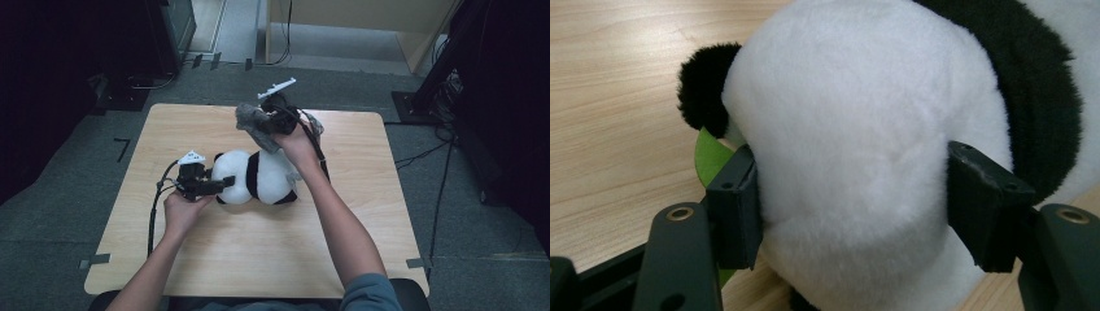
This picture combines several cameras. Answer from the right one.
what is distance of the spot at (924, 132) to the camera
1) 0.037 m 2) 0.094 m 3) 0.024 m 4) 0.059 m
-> 2
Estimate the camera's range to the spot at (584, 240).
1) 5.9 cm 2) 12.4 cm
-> 2
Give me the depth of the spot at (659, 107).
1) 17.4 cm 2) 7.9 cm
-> 1
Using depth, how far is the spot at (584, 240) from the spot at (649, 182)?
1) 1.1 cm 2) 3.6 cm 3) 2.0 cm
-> 2
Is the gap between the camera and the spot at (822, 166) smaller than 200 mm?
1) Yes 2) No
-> 1
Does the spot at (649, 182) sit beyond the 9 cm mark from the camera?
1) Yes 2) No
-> 1
